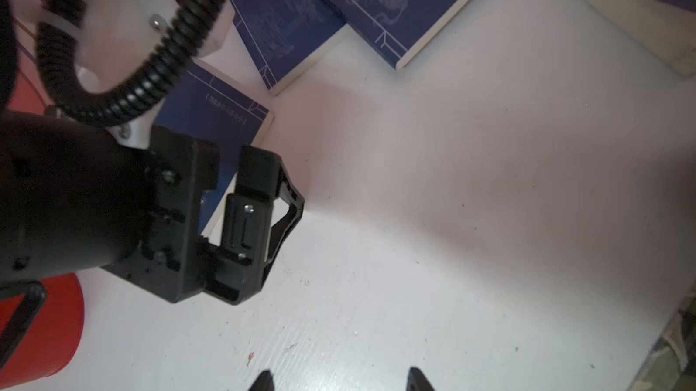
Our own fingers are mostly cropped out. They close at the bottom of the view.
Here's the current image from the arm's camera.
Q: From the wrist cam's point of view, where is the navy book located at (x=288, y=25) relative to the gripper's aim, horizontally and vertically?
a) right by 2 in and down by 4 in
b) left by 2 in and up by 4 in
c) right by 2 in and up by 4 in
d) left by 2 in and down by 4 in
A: b
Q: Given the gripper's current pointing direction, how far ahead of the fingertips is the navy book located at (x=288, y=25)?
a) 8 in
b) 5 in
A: a
